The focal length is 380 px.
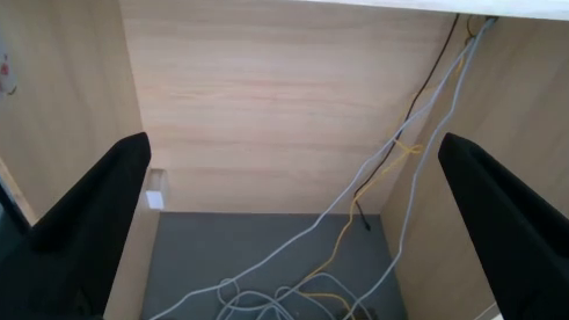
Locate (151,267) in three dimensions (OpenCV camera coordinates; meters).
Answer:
(-0.376, 0.302, 1.048)

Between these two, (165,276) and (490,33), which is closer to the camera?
(490,33)

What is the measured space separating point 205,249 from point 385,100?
25.30 inches

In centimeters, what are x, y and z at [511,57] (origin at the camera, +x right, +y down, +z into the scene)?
(40.9, -18.5, 70.6)

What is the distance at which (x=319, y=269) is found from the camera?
109.9 cm

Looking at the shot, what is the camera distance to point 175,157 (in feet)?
3.268

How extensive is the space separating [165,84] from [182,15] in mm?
166

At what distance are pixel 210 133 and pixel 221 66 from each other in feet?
0.652

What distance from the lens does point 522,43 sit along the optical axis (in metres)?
0.684

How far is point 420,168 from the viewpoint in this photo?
1002 millimetres

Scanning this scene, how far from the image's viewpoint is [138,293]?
961 mm

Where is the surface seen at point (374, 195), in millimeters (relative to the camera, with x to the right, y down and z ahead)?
(269, 109, 1169)

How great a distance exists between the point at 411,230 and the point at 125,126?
30.35 inches

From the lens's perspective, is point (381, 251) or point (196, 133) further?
point (381, 251)

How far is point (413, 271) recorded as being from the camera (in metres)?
1.041

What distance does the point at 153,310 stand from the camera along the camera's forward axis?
985 mm

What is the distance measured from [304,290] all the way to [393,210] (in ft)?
1.153

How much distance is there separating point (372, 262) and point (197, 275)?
509mm

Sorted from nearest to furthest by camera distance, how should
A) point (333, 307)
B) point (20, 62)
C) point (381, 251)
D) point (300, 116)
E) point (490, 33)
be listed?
point (20, 62)
point (490, 33)
point (300, 116)
point (333, 307)
point (381, 251)

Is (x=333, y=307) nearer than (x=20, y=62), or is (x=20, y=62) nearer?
(x=20, y=62)

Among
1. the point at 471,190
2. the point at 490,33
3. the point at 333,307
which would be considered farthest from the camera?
the point at 333,307

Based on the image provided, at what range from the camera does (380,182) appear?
1.124 metres

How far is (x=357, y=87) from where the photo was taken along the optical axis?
35.17 inches
